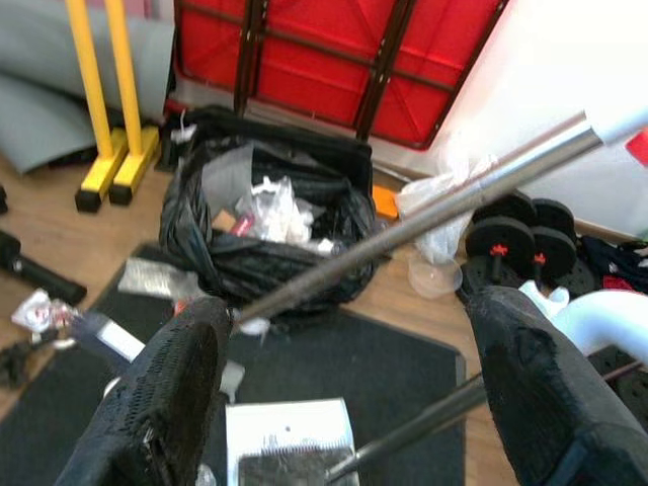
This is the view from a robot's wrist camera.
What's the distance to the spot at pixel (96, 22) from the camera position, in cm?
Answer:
97.8 cm
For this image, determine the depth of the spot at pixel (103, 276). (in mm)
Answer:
1002 mm
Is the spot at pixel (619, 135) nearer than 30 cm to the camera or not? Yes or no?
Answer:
Yes
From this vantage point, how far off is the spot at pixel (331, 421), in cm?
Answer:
87.4 cm
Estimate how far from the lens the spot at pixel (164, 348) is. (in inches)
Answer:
3.0 in
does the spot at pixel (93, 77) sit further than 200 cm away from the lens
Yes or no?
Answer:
No
